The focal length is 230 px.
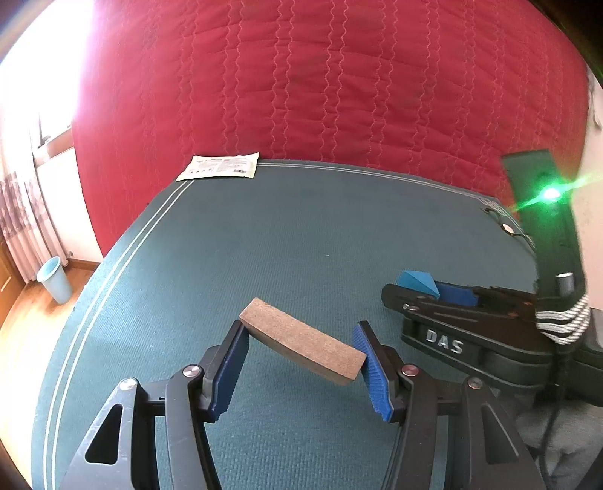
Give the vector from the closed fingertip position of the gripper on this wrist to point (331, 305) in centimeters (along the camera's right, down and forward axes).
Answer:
(2.4, -0.1, 6.0)

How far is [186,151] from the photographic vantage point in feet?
1.37

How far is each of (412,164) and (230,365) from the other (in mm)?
520

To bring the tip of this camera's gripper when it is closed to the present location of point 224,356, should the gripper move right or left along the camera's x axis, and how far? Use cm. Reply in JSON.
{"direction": "left", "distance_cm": 3.2}

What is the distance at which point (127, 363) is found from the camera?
0.430 ft

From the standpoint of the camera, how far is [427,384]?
2.57 inches

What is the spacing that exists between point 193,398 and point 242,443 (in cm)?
7.7

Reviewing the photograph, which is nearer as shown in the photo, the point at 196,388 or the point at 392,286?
the point at 196,388

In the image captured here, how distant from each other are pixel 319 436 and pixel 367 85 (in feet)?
1.71

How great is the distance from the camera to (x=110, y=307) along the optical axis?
164 millimetres

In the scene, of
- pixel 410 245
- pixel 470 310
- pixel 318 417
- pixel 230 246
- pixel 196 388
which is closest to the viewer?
pixel 196 388

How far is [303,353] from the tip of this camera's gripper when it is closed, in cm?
3.6

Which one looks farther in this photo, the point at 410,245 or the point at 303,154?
the point at 303,154

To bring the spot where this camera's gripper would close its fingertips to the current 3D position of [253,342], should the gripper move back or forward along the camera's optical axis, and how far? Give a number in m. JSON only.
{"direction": "forward", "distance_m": 0.030}

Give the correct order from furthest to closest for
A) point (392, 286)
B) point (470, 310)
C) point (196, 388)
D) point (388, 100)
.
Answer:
point (388, 100) > point (392, 286) > point (470, 310) > point (196, 388)

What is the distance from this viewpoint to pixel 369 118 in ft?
1.27

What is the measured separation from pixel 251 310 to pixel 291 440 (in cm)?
8.6

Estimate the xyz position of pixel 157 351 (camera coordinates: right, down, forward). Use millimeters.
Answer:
(-111, 66, 144)

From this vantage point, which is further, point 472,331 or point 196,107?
point 196,107

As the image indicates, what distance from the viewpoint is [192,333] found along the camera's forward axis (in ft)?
0.53

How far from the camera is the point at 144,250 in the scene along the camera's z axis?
22.4 cm

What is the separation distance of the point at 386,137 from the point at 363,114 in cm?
7.1

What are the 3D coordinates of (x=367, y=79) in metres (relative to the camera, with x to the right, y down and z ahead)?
(0.125, -0.359, 0.332)

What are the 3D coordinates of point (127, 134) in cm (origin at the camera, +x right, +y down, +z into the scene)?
(-41.5, -30.8, 36.8)

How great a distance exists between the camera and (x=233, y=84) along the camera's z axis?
0.34 meters

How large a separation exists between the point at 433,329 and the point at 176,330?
0.577ft

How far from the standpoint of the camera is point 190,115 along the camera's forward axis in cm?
36.9
